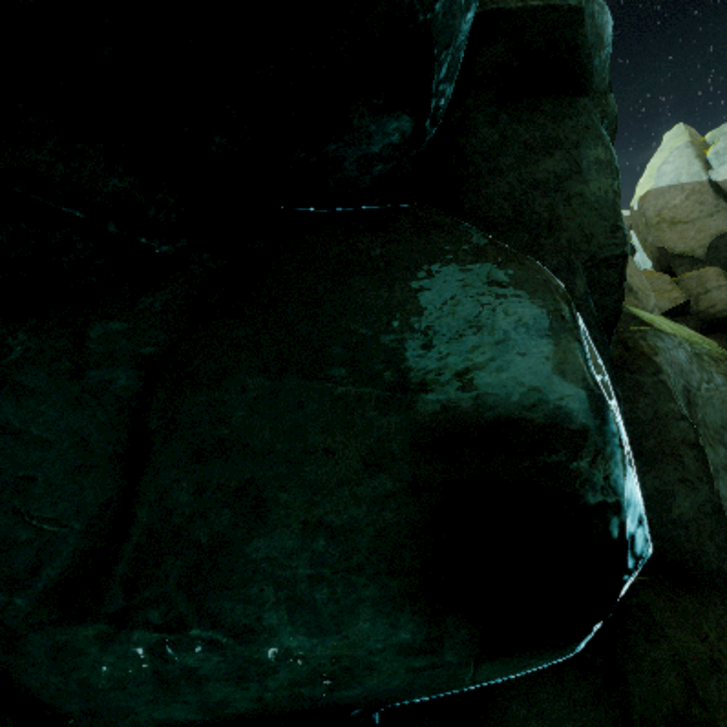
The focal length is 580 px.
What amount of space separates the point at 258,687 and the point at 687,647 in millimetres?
3393

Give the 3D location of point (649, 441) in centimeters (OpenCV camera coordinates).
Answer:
(284, 77, 550)

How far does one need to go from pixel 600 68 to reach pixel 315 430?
512 centimetres

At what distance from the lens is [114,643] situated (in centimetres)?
342

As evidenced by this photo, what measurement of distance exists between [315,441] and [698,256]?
26.0 m

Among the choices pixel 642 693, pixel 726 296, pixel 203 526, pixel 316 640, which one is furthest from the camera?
pixel 726 296

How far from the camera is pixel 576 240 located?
5.43 metres

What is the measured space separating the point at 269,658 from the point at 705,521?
13.8 feet

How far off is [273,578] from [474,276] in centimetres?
221

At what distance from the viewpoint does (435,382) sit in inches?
134

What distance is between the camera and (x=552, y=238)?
531 cm

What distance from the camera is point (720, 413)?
21.1ft

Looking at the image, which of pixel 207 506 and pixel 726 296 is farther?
pixel 726 296

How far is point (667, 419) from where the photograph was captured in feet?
18.1

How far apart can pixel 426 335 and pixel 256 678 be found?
2.23m

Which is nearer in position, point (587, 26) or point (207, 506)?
point (207, 506)

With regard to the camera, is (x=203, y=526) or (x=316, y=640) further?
(x=203, y=526)

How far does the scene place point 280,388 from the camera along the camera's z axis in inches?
144

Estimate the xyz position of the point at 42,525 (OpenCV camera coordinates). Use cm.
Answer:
(-184, 95, 362)

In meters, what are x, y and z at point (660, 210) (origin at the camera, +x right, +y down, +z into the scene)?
(14.27, -7.29, 26.71)

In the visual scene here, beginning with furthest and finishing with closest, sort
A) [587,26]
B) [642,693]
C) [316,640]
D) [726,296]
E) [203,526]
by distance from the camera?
[726,296] > [587,26] > [642,693] > [203,526] > [316,640]

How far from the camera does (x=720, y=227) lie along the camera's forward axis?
78.4ft

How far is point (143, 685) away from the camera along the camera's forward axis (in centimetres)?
351
